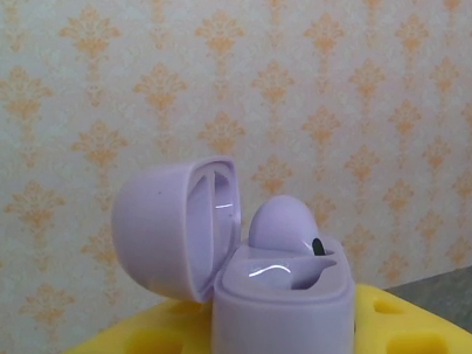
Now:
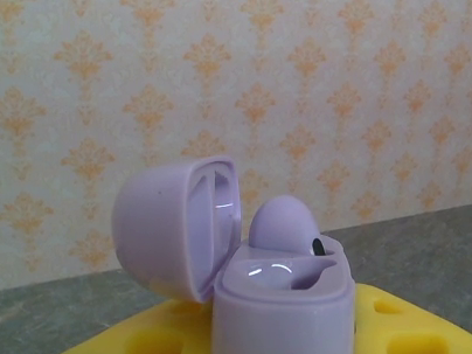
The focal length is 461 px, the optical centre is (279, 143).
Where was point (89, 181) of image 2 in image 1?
[109, 267]
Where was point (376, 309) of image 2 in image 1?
on the gripper
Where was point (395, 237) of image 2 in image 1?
[427, 300]
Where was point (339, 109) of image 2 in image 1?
[357, 172]
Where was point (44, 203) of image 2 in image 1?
[66, 293]
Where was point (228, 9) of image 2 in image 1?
[239, 86]
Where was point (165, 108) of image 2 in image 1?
hidden
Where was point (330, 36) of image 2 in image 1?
[342, 102]
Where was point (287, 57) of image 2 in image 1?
[302, 127]
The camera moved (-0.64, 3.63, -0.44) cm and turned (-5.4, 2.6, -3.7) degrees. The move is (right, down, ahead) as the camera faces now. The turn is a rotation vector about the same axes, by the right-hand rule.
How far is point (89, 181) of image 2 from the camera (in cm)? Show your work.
Match in image 1: (109, 267)
Lens distortion: small
Corrected for the turn = (109, 267) rotated by (5.4, -2.6, 3.7) degrees = (82, 211)
Shift in y = 211 - 181 = 30 px
Pixels from centre = 211 - 143 = 68 px
Depth = (focal length · move down - pixels from centre · move ahead) / shift = (461 · 3.63 - 68 · (-0.44)) / 30 = (1673.43 - (-29.92)) / 30 = 1703.35 / 30 = 56.8 cm
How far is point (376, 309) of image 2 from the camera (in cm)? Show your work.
Match in image 1: it moves with the camera, so can't triangulate
Depth by eye ≈ 8.1 cm
